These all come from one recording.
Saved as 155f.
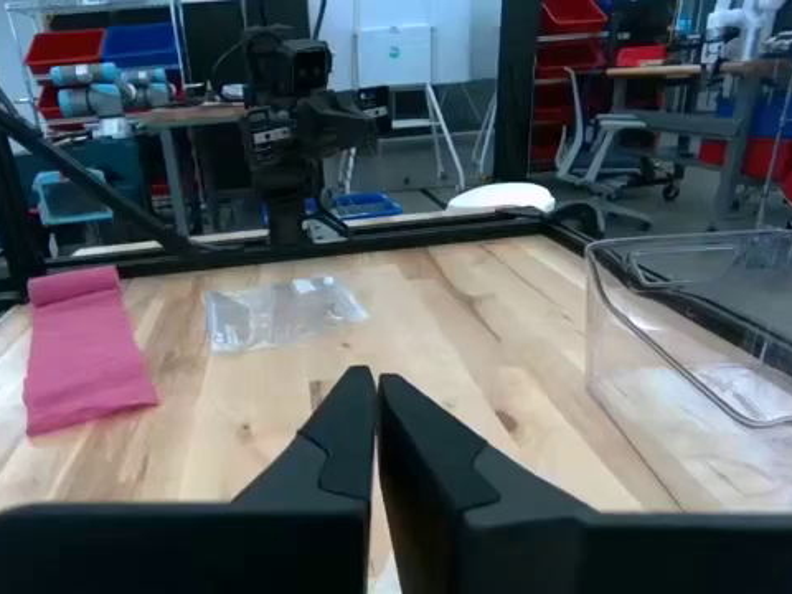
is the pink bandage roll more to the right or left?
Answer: left
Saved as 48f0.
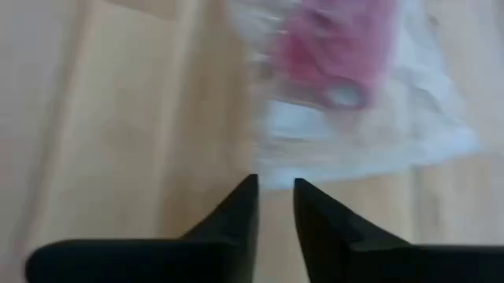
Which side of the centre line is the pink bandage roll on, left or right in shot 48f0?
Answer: right
